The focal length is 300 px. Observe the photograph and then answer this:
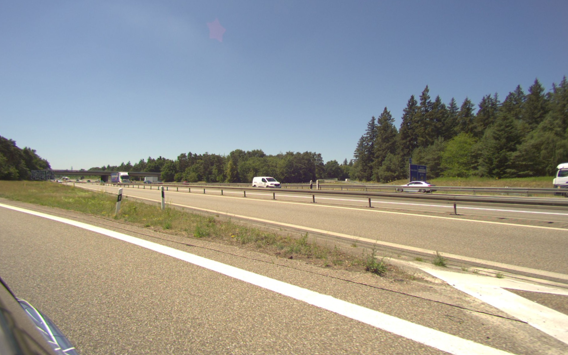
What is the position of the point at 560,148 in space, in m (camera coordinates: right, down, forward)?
(61.28, -6.19, 66.73)

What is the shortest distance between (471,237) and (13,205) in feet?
64.2

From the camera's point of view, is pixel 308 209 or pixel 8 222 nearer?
pixel 8 222

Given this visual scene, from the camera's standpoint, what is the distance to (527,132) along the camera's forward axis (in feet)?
253

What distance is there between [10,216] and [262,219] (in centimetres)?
908

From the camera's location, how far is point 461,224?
363 inches

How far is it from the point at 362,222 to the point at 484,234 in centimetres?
334

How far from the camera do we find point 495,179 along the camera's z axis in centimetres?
7439

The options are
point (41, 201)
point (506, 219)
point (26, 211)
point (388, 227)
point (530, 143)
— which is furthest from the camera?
point (530, 143)

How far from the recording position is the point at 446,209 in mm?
14947

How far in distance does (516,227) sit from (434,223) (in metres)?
2.03

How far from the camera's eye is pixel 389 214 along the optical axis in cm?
1152

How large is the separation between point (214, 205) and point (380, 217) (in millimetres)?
9535

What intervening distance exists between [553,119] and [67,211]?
93.1 meters

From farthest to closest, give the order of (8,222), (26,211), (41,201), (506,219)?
(41,201) > (26,211) > (506,219) > (8,222)

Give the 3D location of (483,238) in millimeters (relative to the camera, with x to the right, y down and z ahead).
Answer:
(4670, 1396, 7029)

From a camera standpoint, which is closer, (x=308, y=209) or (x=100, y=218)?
(x=100, y=218)

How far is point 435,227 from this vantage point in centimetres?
867

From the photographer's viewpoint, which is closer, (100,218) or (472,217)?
(100,218)

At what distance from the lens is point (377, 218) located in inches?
412

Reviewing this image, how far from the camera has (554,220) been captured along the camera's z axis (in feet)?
35.4

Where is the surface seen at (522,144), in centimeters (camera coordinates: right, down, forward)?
(5980, -806, 7550)

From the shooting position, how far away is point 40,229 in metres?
8.02
